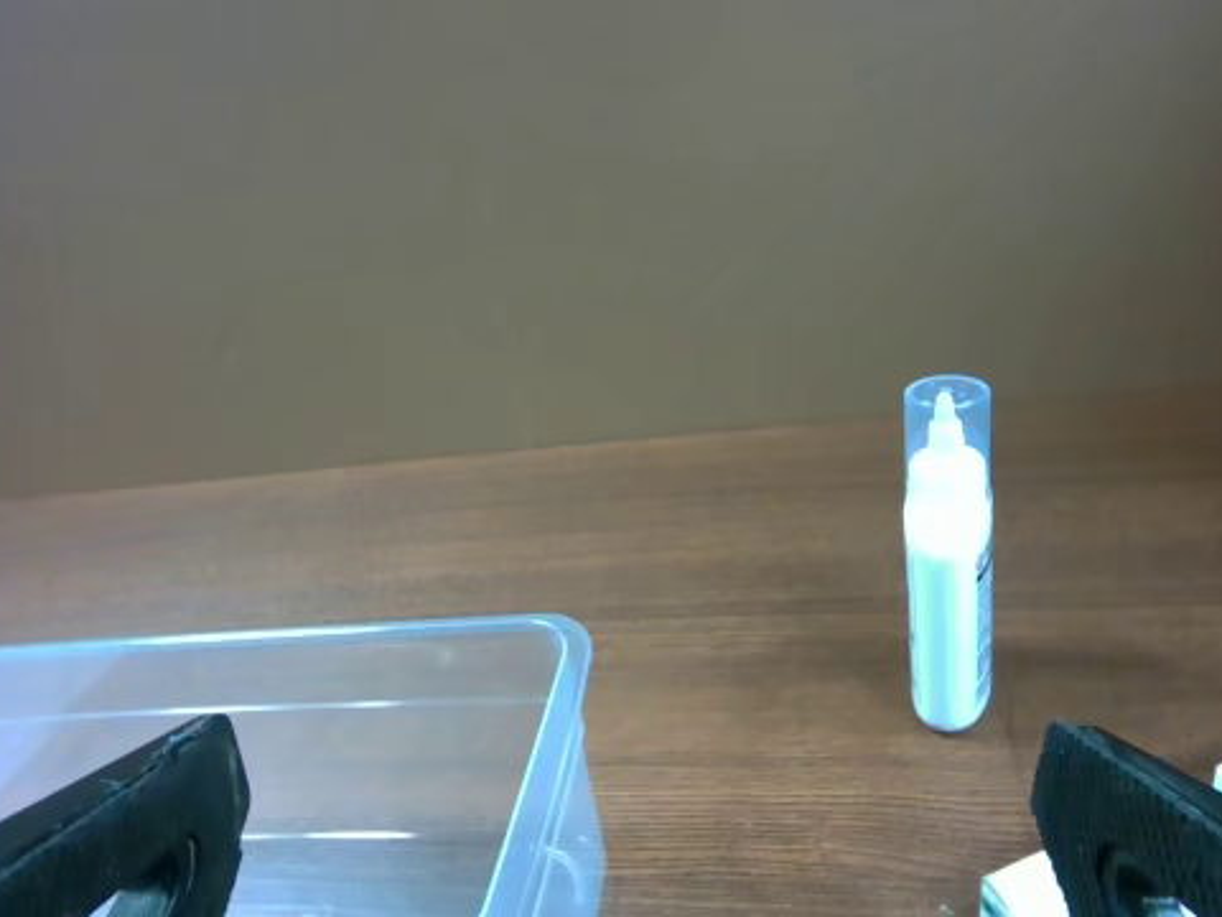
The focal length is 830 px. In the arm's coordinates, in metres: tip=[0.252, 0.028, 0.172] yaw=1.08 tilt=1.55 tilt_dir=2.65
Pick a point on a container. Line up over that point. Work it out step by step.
Container: at (406, 722)
Going straight down, the gripper lands: below the picture
Error right in the picture: about -0.117 m
Error up in the picture: about 0.161 m
Picture right, in the arm's axes = (cos(yaw), sin(yaw)) = (cos(1.08), sin(1.08)) = (0.471, 0.882)
Picture up, in the arm's axes = (-sin(yaw), cos(yaw)) = (-0.882, 0.471)
Move = error right * picture right + error up * picture up = -0.117 * (0.471, 0.882) + 0.161 * (-0.882, 0.471) = (-0.197, -0.027) m
New position = tip + move = (0.252, 0.028) + (-0.197, -0.027) = (0.055, 0.001) m
Length of the move = sqrt((-0.197)^2 + (-0.027)^2) = 0.199 m
Already lined up (within 0.02 m)? 0.199 >= 0.02, so no
